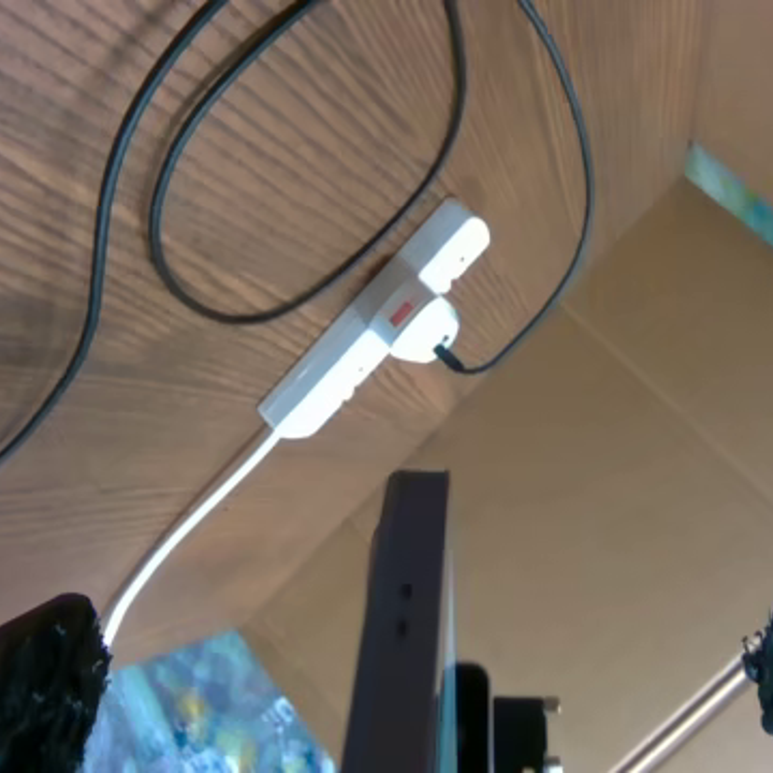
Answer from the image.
How far left/right must the TCP travel to sit in line with the white adapter at (398, 321), in centimeters? left by 3.2 cm
Approach-axis distance from fingertips to the white adapter at (398, 321), please. Use centimeters. around 36.0 cm
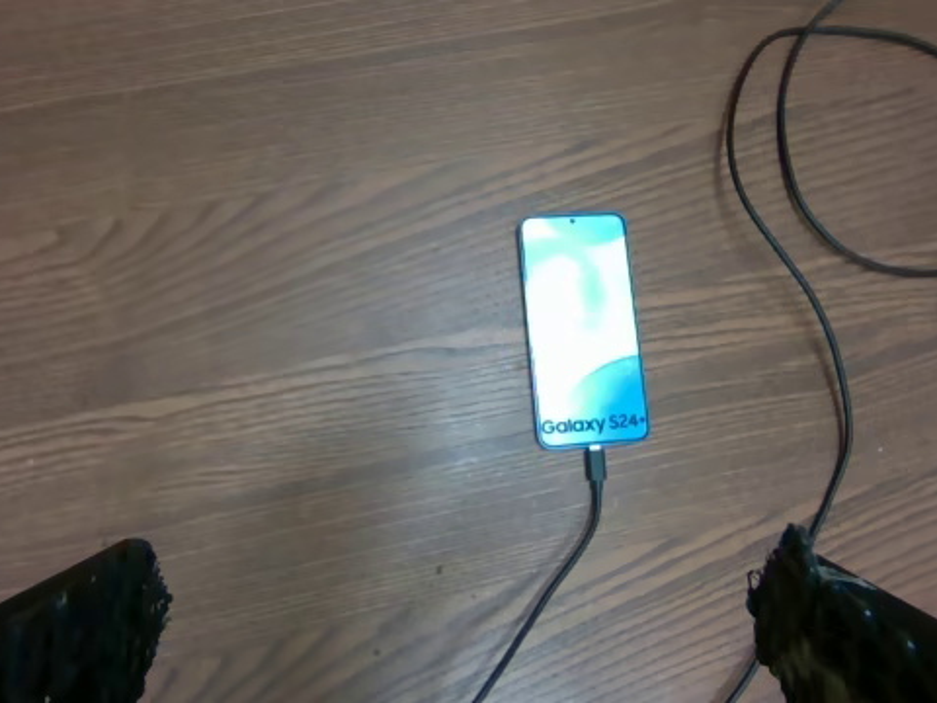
How far left/right must the TCP travel to sit in line with the phone at (572, 245), in centimeters? right by 6.9 cm
Approach-axis distance from fingertips to the phone at (572, 245), please. Use centimeters. around 35.2 cm
